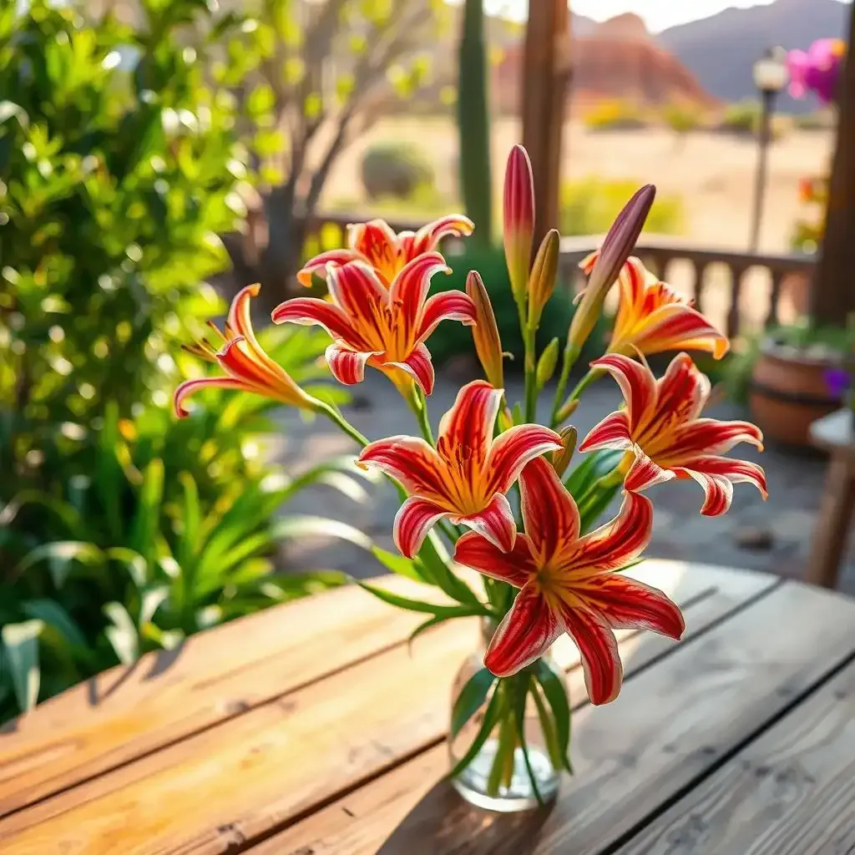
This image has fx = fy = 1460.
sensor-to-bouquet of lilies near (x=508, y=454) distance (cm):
89.4
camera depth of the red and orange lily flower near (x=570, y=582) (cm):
91.5
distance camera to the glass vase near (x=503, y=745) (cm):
101.1
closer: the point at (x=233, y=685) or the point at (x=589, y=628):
point at (x=589, y=628)
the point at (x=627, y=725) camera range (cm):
110.1
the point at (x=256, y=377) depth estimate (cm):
96.7
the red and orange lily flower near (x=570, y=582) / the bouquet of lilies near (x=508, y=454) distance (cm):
9.2
